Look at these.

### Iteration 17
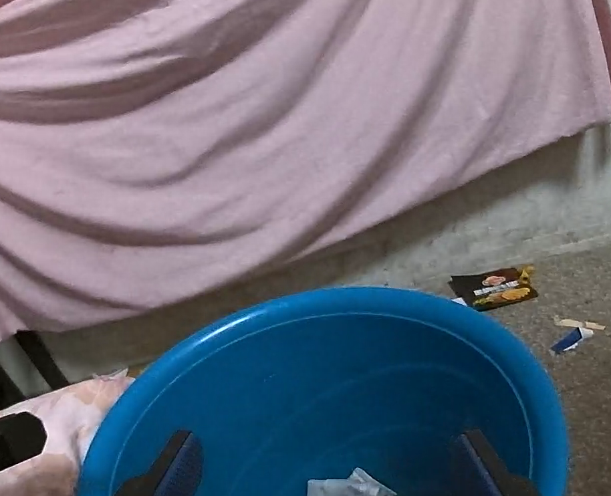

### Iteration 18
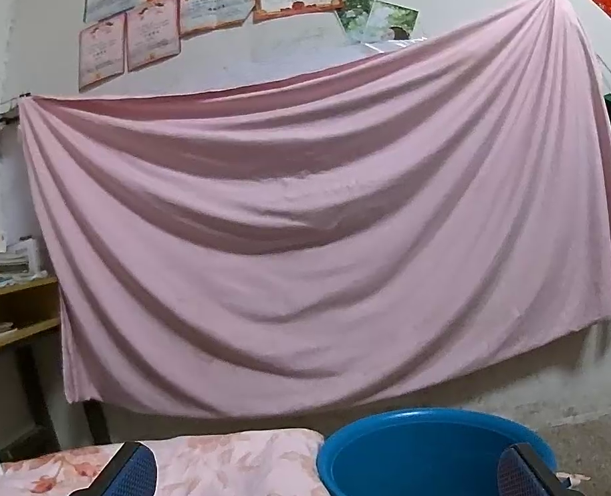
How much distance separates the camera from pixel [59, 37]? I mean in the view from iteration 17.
Estimated at 72.9cm.
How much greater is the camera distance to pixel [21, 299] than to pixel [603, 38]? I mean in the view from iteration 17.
Around 24.6cm deeper.
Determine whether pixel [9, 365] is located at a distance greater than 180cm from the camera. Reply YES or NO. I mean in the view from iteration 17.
NO
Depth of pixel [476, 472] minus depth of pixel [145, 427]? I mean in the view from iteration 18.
My estimate is -78.1cm.
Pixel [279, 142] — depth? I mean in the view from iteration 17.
84.2cm from the camera.
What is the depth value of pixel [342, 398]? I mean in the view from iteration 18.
Close to 106.2cm.
